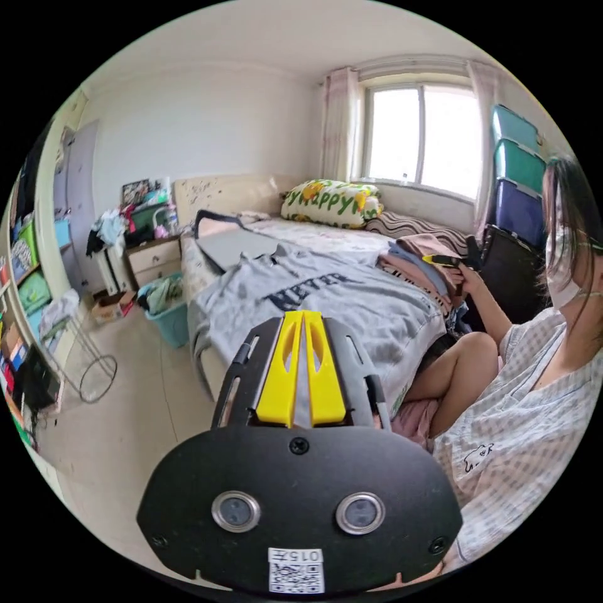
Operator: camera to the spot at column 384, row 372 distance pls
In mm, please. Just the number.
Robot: 292
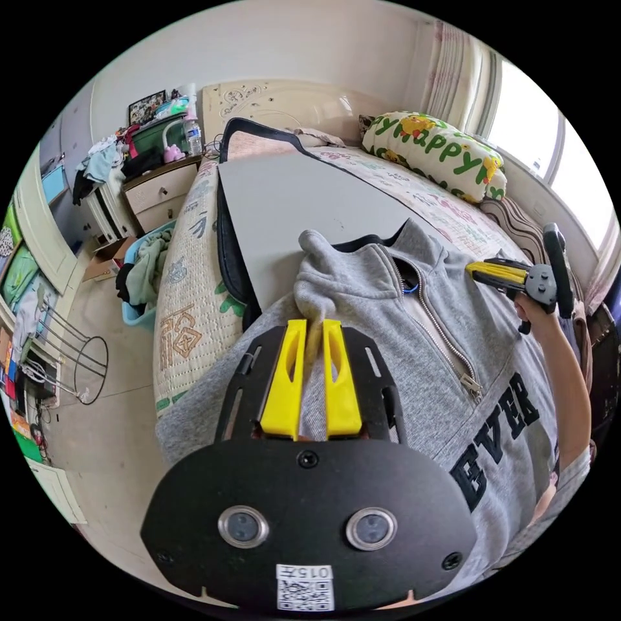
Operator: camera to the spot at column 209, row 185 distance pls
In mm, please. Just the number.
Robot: 470
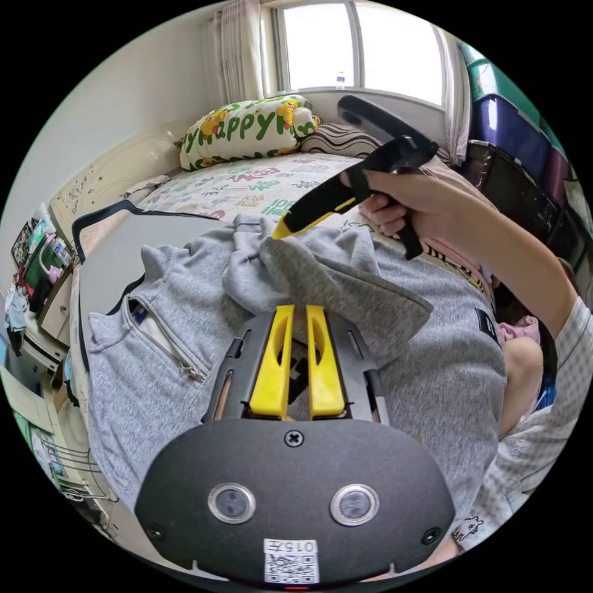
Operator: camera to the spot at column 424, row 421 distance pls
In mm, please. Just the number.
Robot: 124
